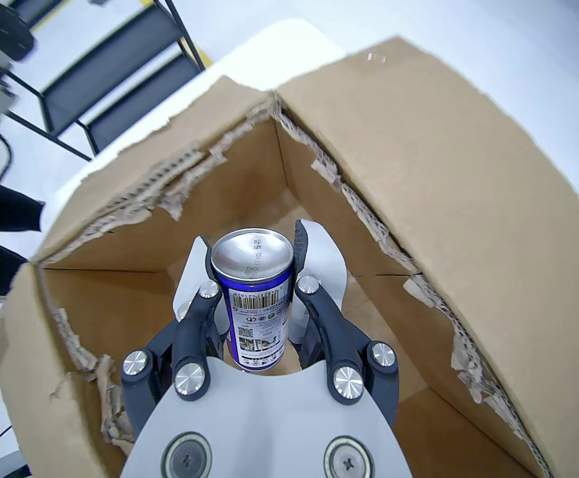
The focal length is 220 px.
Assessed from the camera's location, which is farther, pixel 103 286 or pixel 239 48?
pixel 239 48

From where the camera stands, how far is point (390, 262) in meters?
0.136

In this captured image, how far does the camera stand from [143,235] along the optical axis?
0.198 metres

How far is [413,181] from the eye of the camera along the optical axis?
120 mm

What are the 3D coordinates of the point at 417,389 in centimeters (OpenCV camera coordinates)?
(16.6, 17.4, 24.1)

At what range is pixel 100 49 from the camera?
944 mm

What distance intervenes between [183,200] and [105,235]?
0.063 meters

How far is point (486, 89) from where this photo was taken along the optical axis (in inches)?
36.69

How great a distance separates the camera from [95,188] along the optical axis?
183mm

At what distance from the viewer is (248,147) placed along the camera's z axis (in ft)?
0.546

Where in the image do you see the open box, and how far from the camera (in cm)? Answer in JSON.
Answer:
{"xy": [407, 159], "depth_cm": 12.3}

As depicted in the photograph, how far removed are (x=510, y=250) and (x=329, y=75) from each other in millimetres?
151

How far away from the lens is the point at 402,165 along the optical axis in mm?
123

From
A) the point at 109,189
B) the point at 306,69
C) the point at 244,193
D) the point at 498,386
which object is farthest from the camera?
the point at 306,69

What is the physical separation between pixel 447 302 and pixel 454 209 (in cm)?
5.1

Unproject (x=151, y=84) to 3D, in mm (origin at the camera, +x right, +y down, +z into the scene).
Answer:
(-745, -929, 1265)

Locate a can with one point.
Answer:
(252, 290)

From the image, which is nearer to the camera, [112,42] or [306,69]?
[306,69]

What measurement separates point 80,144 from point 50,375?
173.8cm
